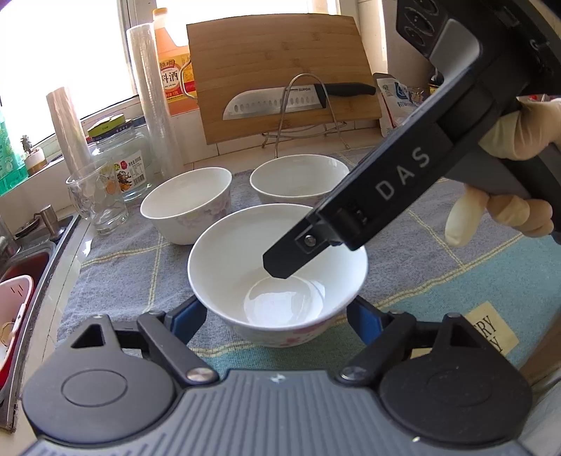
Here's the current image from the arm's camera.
<question>Find the depth of the cutting board at (281, 53).</question>
<answer>Around 40.6 cm</answer>
<question>Please tell me whether the spot at pixel (171, 251) or the knife at (257, 104) is farther from the camera.</question>
<answer>The knife at (257, 104)</answer>
<question>How far does the spot at pixel (417, 263) lie from the point of view of this shot?</question>
<answer>Around 22.7 cm</answer>
<question>What depth would a depth sensor at the camera report for the spot at pixel (200, 203)?</question>
<answer>Around 32.8 cm</answer>
<question>Checking: how far is the knife at (257, 104) from the cutting board at (281, 53)?</question>
<answer>Around 12.2 cm</answer>
<question>Camera distance of the spot at pixel (485, 126)?</question>
<answer>Around 6.3 cm</answer>
<question>Between the spot at pixel (343, 272) and the spot at pixel (200, 203), how far is it?</question>
<answer>Around 22.9 cm</answer>
